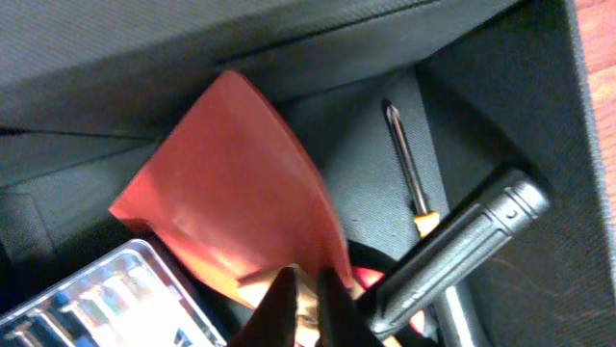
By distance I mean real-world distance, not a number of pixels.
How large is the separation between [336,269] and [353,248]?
2.25 inches

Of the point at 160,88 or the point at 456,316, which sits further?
the point at 456,316

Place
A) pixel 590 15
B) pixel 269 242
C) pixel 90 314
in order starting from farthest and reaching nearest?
pixel 590 15 → pixel 90 314 → pixel 269 242

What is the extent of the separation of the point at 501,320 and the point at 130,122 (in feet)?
0.49

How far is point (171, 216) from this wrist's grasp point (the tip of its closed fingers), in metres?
0.05

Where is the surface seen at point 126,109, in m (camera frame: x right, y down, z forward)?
(-0.045, -0.016, 0.076)

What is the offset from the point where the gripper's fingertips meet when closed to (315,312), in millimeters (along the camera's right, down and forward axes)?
(2, 9, 0)

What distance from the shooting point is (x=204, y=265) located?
4.50 inches

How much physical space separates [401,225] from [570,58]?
9.2cm

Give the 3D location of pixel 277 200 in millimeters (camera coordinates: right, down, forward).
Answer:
(-8, 7, 80)

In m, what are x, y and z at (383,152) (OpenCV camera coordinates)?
(0.033, -0.009, 0.140)

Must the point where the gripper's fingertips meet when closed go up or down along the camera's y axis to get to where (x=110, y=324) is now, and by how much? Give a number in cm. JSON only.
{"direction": "down", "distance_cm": 2.2}

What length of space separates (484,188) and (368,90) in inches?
2.85

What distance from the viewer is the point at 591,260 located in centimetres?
7.5

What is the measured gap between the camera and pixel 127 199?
11.0 centimetres

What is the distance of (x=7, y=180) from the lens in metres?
0.12

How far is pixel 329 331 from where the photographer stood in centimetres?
6.2

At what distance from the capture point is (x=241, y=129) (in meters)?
0.07

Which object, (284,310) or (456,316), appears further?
(456,316)

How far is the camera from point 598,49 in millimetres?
148

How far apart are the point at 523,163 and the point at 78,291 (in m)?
0.15

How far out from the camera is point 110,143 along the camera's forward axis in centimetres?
10.6

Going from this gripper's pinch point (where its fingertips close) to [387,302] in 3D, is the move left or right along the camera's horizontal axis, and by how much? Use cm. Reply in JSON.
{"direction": "right", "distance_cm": 2.2}

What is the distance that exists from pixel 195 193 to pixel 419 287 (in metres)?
0.07

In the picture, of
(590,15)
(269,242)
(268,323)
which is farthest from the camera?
(590,15)

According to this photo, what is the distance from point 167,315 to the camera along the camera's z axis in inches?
4.61
